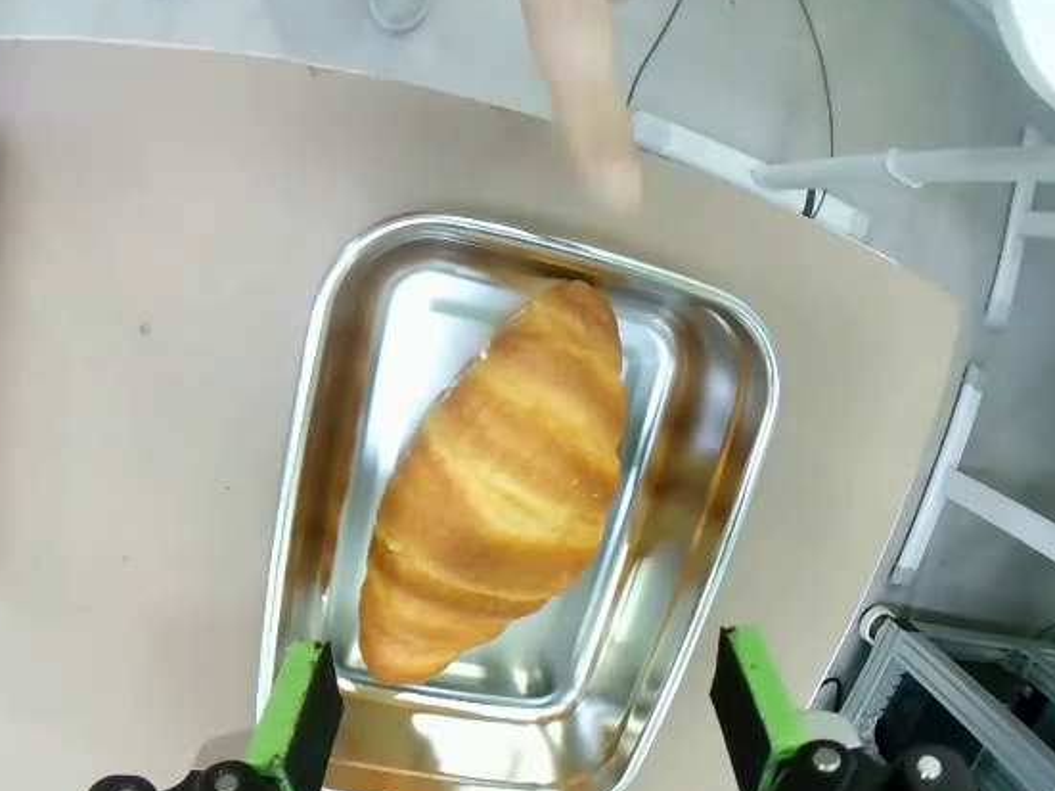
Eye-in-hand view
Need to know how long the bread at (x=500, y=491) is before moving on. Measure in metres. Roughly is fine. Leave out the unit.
0.13
